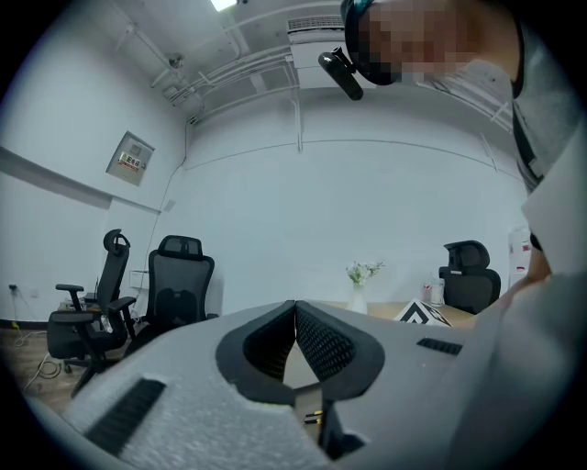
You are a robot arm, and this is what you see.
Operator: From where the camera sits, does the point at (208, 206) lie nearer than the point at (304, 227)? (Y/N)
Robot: N
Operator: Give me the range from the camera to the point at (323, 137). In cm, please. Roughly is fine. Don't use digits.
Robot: one hundred seventeen centimetres
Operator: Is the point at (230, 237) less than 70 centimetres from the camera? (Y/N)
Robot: N
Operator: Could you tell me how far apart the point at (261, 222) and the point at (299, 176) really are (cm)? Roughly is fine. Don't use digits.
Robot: fifty-two centimetres
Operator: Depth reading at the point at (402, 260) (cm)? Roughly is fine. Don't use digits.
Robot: eighty-seven centimetres
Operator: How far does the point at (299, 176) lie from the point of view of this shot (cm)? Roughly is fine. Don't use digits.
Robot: one hundred sixteen centimetres
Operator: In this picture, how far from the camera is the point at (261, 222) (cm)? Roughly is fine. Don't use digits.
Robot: one hundred seventeen centimetres
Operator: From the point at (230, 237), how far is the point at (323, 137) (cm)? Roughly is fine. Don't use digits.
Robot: one hundred thirty centimetres
